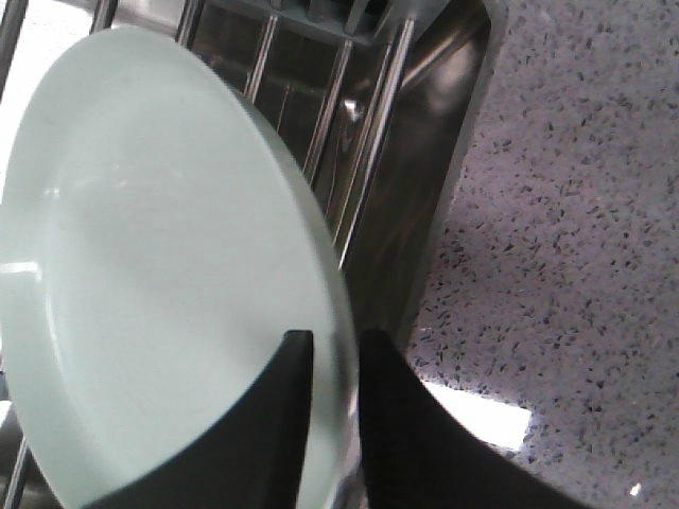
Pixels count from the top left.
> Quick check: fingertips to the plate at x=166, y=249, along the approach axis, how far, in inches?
1.8 in
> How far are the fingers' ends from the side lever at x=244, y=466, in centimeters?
5.5 cm
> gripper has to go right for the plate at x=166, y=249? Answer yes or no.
no
